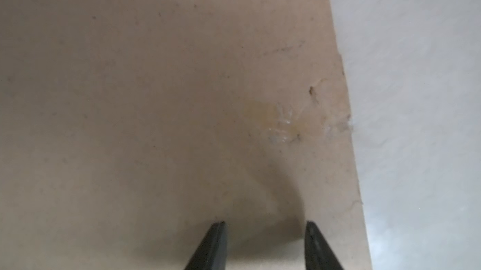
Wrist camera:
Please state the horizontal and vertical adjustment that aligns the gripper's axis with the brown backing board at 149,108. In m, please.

Left by 0.043 m and up by 0.046 m.

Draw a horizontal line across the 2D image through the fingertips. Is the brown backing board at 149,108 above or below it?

Above.

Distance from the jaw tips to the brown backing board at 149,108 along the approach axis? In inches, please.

0.7 in.

